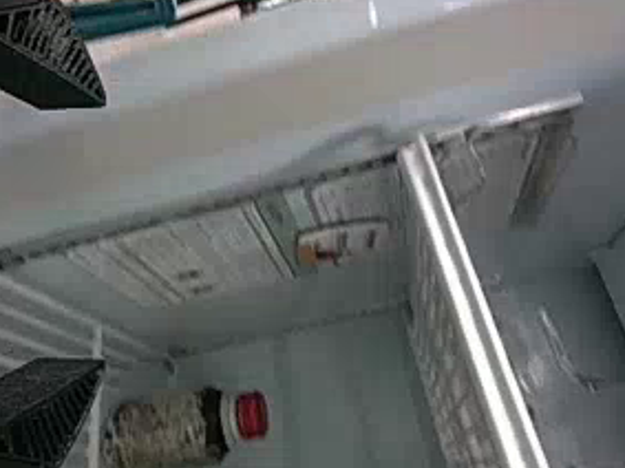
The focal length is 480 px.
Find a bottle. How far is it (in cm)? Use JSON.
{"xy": [177, 431], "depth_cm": 36.9}
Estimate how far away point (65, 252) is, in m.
0.329
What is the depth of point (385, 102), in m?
0.248
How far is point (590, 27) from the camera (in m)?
0.223
